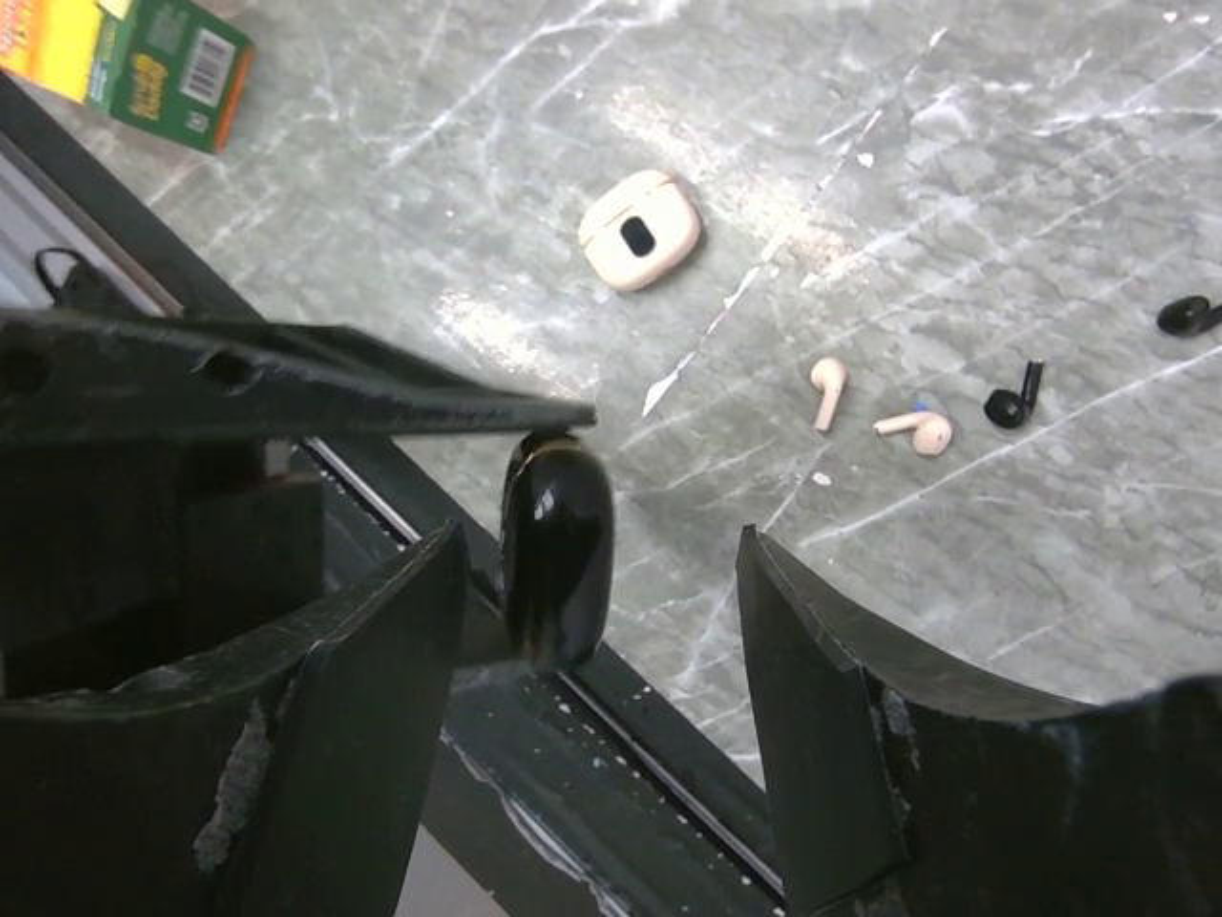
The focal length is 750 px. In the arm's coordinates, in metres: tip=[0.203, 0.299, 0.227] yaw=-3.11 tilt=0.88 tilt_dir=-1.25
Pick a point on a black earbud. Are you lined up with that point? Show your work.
Black earbud: pixel (1007, 409)
Spot straight below the gripper: (614, 540)
Gap right in the image ≈ 0.100 m
Gap up in the image ≈ 0.030 m
Image right, in the arm's axes = (cos(yaw), sin(yaw)) = (cos(-3.11), sin(-3.11)) = (-1.000, -0.032)
Image up, in the arm's axes = (-sin(yaw), cos(yaw)) = (0.032, -1.000)
Move = gap right × image right + gap up × image up = 0.100 × (-1.000, -0.032) + 0.030 × (0.032, -1.000) = (-0.099, -0.033) m
New position = tip + move = (0.203, 0.299) + (-0.099, -0.033) = (0.104, 0.266) m
Distance to move = √((-0.099)² + (-0.033)²) = 0.104 m
Lined up (within 0.02 m)? 0.104 ≥ 0.02, so no
